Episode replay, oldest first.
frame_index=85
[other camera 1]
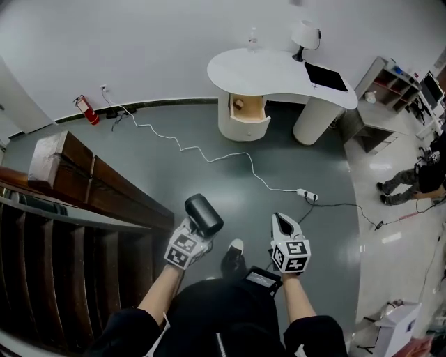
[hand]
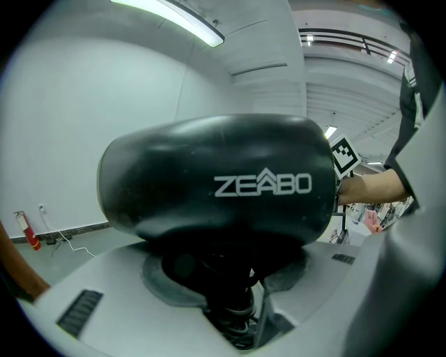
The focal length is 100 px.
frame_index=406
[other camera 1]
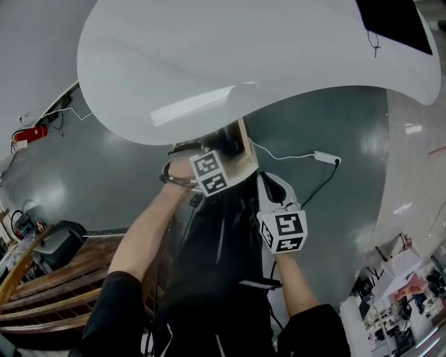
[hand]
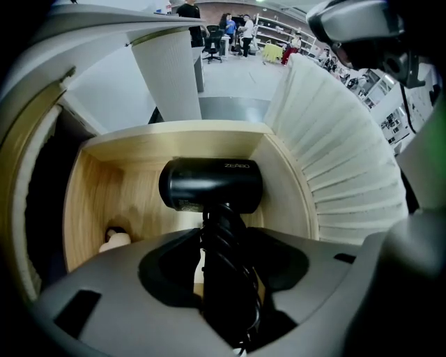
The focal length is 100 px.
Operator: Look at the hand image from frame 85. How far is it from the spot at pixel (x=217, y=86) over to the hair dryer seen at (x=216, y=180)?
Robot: about 212.6 cm
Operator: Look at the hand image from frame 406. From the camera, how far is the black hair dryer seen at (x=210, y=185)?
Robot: about 10.7 cm
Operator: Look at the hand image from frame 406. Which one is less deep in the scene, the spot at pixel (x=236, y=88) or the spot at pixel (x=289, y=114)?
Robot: the spot at pixel (x=289, y=114)
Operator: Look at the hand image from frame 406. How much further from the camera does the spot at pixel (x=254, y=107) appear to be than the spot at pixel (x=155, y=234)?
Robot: about 83.9 cm
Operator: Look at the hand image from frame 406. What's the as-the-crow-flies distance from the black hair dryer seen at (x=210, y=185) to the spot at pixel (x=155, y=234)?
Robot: about 14.2 cm
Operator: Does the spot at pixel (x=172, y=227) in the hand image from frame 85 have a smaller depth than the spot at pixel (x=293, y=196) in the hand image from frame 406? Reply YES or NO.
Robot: YES
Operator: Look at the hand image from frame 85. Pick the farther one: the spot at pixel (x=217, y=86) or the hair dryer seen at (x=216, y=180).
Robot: the spot at pixel (x=217, y=86)
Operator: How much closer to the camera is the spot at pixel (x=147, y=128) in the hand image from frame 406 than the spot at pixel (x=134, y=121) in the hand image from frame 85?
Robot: 75.5 cm
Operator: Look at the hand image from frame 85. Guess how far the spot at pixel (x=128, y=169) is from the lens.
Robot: about 5.5 cm
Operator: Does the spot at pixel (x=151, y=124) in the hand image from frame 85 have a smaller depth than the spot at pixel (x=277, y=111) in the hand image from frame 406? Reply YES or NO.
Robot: NO
